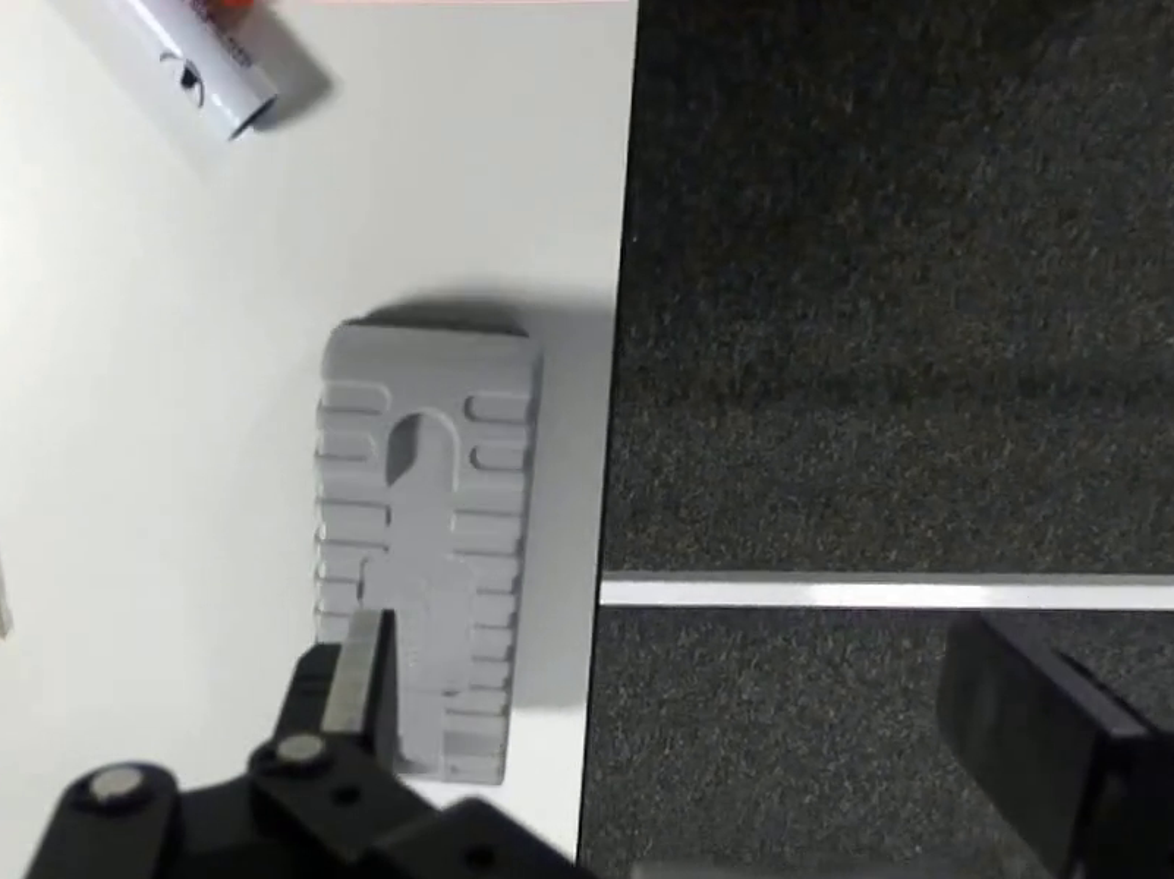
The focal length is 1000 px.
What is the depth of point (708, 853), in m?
1.350
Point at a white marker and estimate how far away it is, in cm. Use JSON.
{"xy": [195, 66], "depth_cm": 23.6}
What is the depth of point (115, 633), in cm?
32.9
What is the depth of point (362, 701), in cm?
12.7
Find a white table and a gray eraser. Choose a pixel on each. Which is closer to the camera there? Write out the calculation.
White table: pixel (166, 438), depth ~ 29.8 cm
Gray eraser: pixel (431, 558), depth ~ 25.0 cm
Depths: 25.0 < 29.8
Closer to the camera: gray eraser
